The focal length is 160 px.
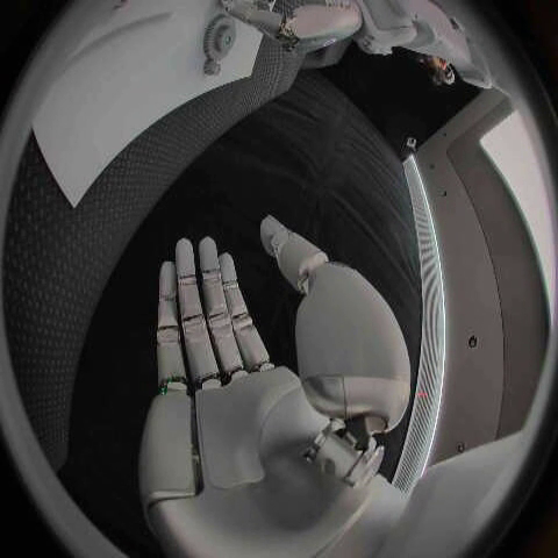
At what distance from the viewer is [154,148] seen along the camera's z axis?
14.8 cm

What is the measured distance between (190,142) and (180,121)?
54 millimetres

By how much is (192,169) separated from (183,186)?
0.132 ft

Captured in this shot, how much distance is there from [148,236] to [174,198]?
77 millimetres

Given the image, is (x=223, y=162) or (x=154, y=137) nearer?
(x=154, y=137)

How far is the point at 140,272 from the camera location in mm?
203

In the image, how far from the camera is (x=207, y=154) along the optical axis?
0.285 m

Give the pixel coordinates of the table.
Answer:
[117,205]

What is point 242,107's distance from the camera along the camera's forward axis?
29.9cm

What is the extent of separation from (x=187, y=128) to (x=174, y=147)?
0.034 metres

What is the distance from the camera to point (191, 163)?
26.3 cm

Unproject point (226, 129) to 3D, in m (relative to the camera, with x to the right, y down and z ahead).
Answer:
(-0.120, -0.294, 0.307)

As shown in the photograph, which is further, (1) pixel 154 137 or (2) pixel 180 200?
(2) pixel 180 200

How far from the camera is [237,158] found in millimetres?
306

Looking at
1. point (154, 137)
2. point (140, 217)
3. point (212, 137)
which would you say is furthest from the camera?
point (212, 137)

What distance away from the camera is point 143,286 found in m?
0.203

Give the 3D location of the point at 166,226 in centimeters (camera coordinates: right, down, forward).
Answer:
(-19.3, -7.4, 23.3)

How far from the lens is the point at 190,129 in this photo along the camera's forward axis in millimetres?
197

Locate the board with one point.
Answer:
(129, 83)
